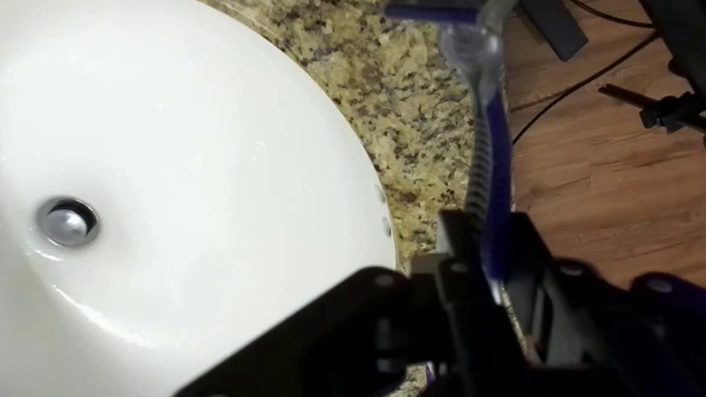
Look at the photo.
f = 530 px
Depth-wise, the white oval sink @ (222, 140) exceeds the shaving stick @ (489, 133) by 22 cm.
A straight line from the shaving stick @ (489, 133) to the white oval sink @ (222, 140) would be 25 cm long.
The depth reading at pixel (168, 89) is 34 cm.
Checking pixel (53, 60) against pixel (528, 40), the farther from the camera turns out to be pixel (528, 40).
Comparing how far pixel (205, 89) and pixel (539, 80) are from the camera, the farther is pixel (539, 80).
